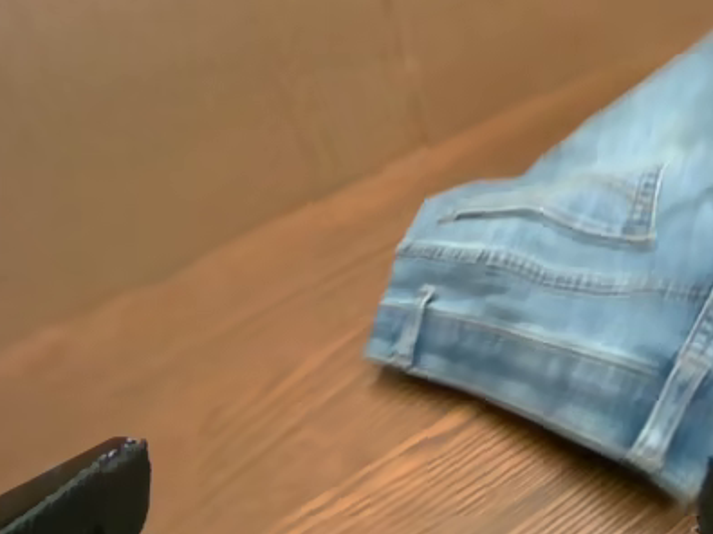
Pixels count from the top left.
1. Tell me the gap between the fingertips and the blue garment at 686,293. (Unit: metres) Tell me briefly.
Roughly 0.228 m.
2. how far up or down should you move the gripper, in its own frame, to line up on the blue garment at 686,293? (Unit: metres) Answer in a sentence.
It's 0.066 m down.
